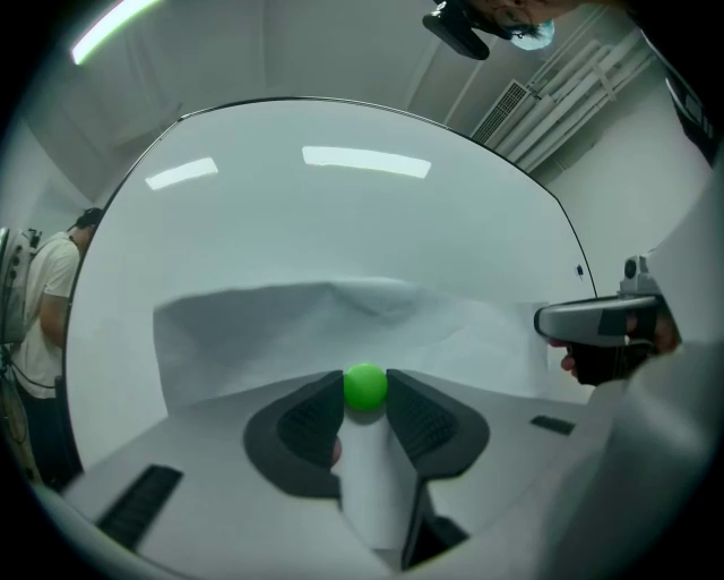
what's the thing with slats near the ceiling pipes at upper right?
an air vent grille
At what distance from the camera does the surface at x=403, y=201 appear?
158 millimetres
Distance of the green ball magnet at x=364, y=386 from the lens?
105 millimetres
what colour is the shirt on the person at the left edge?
The shirt is white.
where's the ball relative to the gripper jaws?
The ball is between the tips of the two gripper jaws.
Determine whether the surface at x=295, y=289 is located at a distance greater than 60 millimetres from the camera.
yes
